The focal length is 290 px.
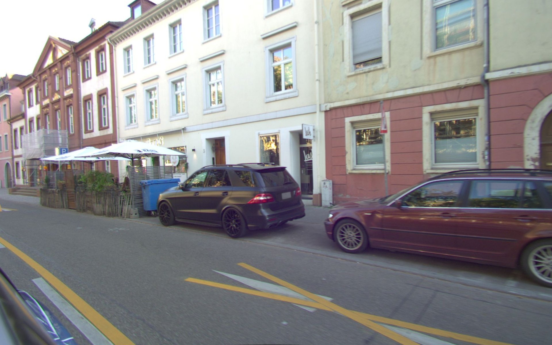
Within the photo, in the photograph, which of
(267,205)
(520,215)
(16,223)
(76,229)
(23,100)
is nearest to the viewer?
(520,215)

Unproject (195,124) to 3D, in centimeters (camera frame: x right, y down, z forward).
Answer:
(-393, -235, 1471)

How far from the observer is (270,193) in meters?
6.59

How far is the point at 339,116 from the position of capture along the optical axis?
396 inches

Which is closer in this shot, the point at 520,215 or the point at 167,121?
the point at 520,215

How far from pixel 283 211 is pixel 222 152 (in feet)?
28.3

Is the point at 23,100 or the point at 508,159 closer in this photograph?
the point at 508,159

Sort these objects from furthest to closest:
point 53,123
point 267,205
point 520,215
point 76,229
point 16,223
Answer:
point 53,123 → point 16,223 → point 76,229 → point 267,205 → point 520,215

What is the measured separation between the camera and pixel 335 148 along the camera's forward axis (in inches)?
400

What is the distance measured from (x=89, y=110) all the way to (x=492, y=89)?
83.1 feet

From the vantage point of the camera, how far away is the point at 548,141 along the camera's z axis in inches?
264

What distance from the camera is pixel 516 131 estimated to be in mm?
6933

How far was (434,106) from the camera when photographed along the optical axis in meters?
8.19

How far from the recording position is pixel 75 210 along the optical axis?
13286mm

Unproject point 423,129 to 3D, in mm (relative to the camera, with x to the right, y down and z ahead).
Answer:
(4410, -1193, 8361)

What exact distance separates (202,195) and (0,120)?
43745mm

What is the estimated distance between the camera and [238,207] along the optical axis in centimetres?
649

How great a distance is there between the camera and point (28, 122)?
30445 millimetres

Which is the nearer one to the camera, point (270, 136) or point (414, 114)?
point (414, 114)

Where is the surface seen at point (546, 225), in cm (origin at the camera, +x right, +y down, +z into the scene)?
(344, 66, 359)

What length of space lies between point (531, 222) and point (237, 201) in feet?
16.5

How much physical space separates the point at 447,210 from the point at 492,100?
15.6 feet

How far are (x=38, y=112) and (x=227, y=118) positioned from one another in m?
26.3
